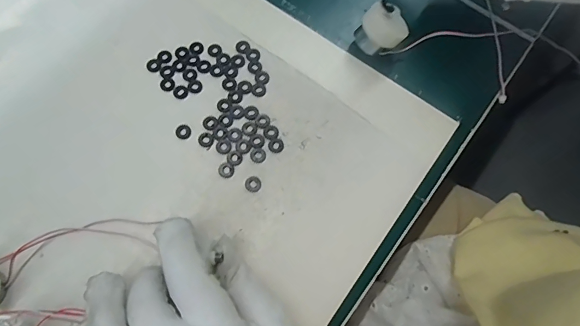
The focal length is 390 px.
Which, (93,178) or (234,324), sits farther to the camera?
(93,178)

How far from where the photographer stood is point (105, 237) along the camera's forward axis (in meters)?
0.245

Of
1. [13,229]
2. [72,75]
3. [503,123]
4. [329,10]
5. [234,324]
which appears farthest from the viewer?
[503,123]

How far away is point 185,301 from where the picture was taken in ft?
0.648

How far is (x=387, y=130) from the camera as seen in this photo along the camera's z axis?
282mm

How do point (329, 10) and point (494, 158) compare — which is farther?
point (494, 158)

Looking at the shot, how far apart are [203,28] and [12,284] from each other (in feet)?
0.709

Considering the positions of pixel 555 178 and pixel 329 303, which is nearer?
pixel 329 303

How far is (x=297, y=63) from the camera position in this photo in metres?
0.292

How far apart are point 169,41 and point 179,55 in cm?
1.5

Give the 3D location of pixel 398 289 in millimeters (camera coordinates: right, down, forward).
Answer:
(97, 114, 367)

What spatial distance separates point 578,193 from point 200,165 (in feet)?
4.002

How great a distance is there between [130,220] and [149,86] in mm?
97

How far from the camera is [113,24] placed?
288 mm

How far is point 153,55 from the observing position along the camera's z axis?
11.15 inches

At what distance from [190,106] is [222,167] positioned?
51 mm

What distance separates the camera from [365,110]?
28.5cm

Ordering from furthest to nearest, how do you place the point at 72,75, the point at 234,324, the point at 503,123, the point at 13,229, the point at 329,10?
the point at 503,123
the point at 329,10
the point at 72,75
the point at 13,229
the point at 234,324

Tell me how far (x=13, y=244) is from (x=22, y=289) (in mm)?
29

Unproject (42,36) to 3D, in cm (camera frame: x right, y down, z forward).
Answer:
(-18.7, -9.6, 28.2)

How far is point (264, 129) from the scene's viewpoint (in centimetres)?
27.4

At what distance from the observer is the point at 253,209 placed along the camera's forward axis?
26.0 cm

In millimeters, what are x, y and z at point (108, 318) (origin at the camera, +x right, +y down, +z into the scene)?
(-92, 79, 193)
